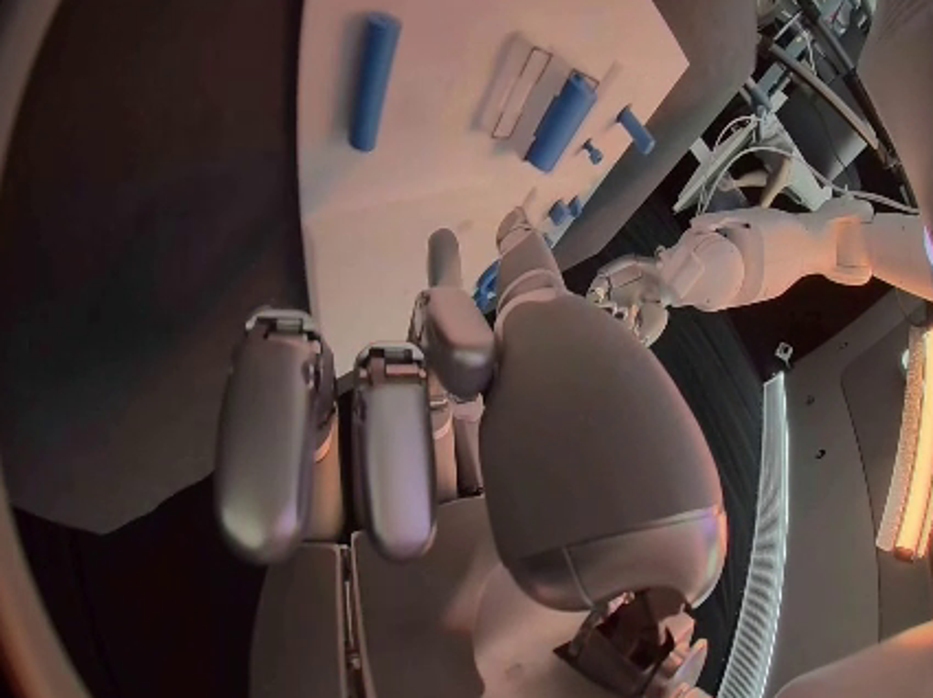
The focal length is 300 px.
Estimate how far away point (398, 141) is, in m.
0.145
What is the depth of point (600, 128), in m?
0.263
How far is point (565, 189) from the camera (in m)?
0.328
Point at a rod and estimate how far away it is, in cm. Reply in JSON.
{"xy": [369, 84], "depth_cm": 9.6}
